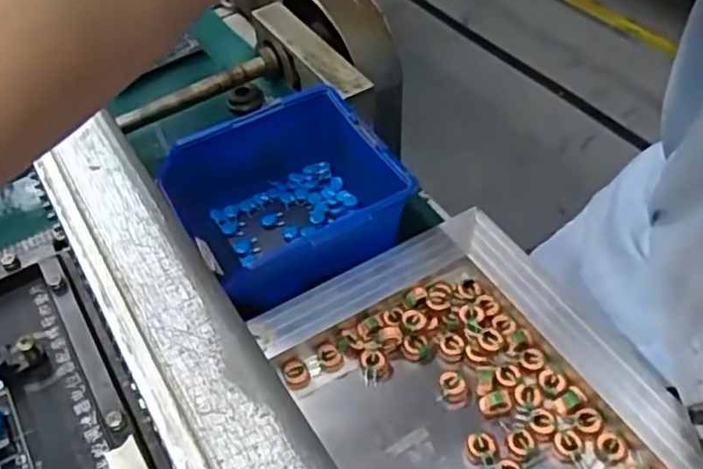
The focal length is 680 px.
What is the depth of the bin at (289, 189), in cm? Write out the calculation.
Opposite edges: (193, 240), (383, 142)
True span: about 13.4 cm
Span in pixels = sqrt((383 - 193)^2 + (240 - 142)^2) = 214 px
Depth = focal length * true span / span in pixels = 680 * 13.4 / 214 = 42.6 cm
